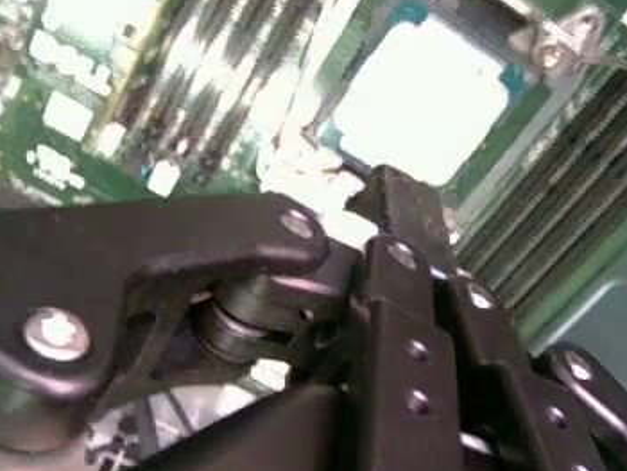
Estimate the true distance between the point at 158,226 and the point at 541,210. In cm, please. 17.3 centimetres
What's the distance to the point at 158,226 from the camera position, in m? 0.100 metres
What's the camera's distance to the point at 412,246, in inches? 5.2 inches
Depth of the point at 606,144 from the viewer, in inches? 8.9 inches
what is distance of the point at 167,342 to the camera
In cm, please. 11.1 centimetres
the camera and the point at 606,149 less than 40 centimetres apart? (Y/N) Y
